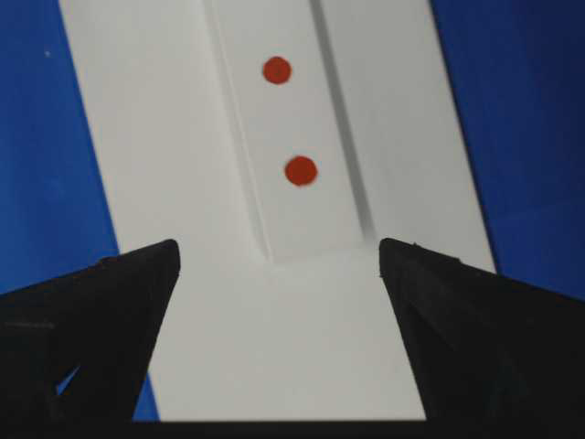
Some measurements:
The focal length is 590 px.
Give me the depth of the spot at pixel (335, 289). Use cm.
35.5 centimetres
Give the depth of the spot at pixel (205, 314) relative to the camera. Use cm.
34.1 centimetres
Tell me the distance from the viewpoint to the spot at pixel (274, 240). Use cm.
34.4 centimetres
How much distance separates the camera from the spot at pixel (313, 14) (cm)?
36.4 centimetres
Compute the depth of the spot at pixel (47, 29) in camera coordinates. Use cm.
33.6 centimetres
